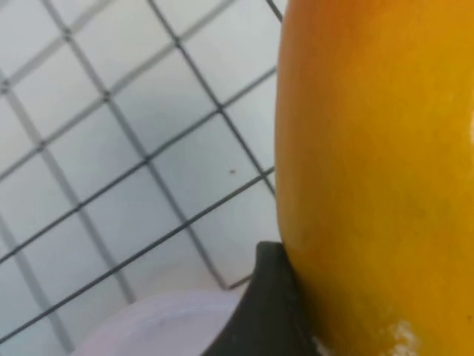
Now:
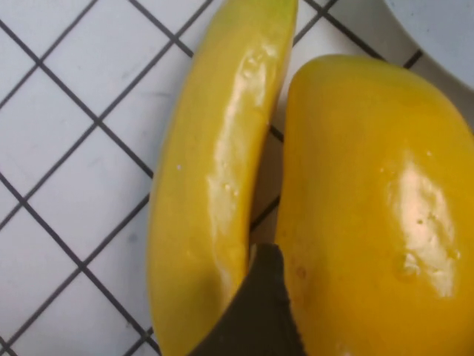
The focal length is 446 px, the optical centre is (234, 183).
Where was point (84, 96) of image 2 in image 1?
out of view
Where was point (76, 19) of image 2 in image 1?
out of view
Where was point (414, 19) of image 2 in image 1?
out of view
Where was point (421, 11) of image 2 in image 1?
out of view
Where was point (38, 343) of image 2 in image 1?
out of view
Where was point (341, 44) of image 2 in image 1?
out of view
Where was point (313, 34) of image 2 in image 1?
out of view
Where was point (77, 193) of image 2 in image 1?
out of view
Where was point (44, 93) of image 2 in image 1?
out of view
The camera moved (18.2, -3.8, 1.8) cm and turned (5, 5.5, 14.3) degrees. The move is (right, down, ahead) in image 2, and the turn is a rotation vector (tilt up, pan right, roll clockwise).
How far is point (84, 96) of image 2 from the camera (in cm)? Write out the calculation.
Same point in image 1: out of view, so can't triangulate
Depth ≈ 19.7 cm
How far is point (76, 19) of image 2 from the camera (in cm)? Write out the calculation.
Same point in image 1: out of view, so can't triangulate
Depth ≈ 20.1 cm
